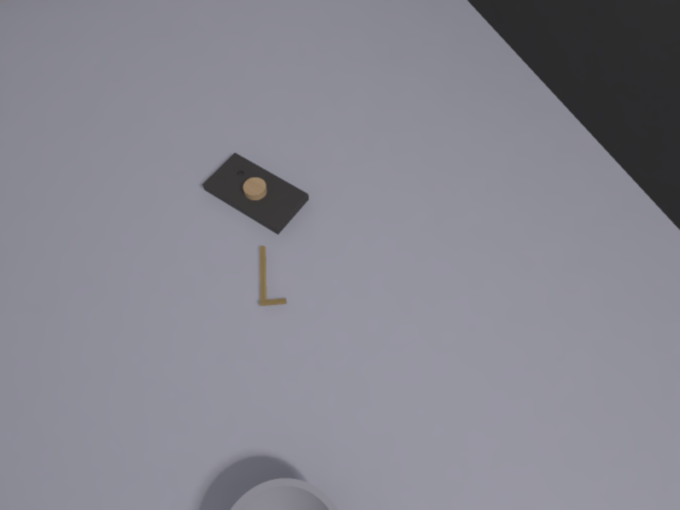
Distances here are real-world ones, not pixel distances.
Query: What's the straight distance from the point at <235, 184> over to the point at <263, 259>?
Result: approximately 0.087 m
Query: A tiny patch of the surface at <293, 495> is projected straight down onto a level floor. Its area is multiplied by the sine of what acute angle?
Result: approximately 27 deg
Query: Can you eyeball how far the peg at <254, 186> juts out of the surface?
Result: approximately 0.008 m
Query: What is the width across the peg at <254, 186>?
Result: approximately 0.022 m
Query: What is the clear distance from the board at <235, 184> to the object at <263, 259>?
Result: approximately 0.018 m
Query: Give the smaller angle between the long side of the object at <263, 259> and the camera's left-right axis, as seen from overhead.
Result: approximately 85 deg
